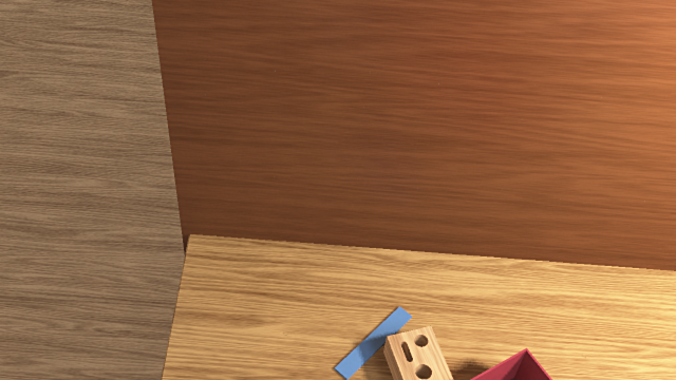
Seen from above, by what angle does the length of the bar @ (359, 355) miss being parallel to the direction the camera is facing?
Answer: about 39°
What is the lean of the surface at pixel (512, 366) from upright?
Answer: about 0°
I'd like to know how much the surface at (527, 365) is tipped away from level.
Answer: about 90°
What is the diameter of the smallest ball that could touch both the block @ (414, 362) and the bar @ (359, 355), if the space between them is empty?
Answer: about 0.6 centimetres
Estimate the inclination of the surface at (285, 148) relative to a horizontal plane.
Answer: about 90°
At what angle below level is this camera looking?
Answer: about 51°
